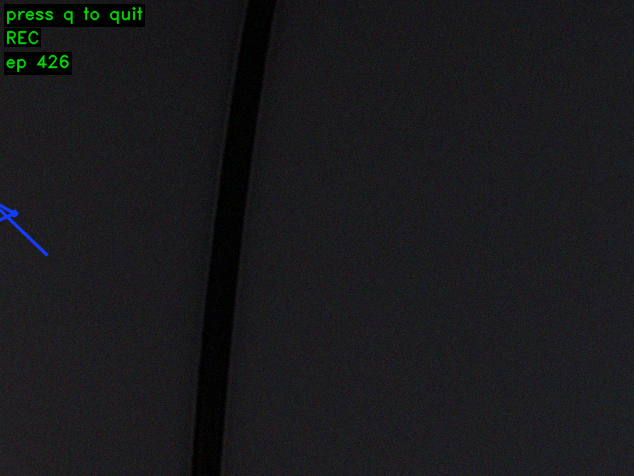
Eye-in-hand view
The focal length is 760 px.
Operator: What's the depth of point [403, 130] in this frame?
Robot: Approx. 88.4 cm
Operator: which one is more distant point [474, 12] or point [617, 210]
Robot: Point [474, 12]
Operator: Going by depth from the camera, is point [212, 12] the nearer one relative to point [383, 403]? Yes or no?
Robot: No
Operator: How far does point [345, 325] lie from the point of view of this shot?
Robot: Approx. 88.8 cm
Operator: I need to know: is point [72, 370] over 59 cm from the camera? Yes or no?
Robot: Yes
